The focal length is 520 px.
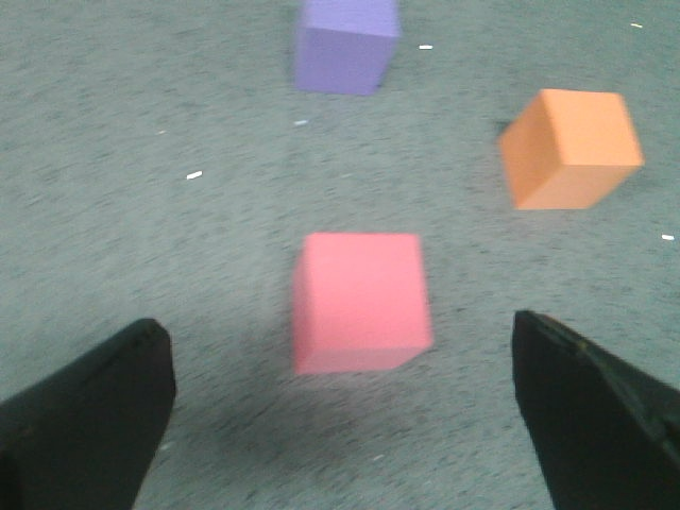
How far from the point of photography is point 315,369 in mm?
288

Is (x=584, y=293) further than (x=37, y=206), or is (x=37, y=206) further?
(x=584, y=293)

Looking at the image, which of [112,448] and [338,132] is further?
[338,132]

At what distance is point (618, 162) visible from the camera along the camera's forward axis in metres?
0.337

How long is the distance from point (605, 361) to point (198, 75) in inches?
13.73

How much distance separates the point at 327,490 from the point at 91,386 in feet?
0.749

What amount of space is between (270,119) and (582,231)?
0.241 m

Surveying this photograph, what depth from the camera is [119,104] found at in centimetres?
34.9

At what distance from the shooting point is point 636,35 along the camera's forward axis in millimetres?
496

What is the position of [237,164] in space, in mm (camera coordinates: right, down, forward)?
(-69, -45, 348)

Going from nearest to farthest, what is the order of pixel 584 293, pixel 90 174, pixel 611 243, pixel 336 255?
1. pixel 336 255
2. pixel 90 174
3. pixel 584 293
4. pixel 611 243

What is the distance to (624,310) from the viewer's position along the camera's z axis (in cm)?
36.1

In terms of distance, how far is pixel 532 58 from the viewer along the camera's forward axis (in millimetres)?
453

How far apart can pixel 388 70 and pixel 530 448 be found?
0.285 meters

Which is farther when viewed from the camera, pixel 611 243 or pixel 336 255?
pixel 611 243

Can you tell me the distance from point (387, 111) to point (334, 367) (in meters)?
0.202

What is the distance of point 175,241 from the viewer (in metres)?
0.316

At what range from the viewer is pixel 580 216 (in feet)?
1.277

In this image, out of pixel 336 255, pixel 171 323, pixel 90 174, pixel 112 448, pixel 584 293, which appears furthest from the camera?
pixel 584 293

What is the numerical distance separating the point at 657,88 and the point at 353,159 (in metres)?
0.301

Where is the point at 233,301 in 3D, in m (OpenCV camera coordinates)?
(-0.064, 0.041, 0.308)

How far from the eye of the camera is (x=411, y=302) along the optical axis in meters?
0.264

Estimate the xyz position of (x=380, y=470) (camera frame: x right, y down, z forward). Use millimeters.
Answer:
(22, 130, 285)
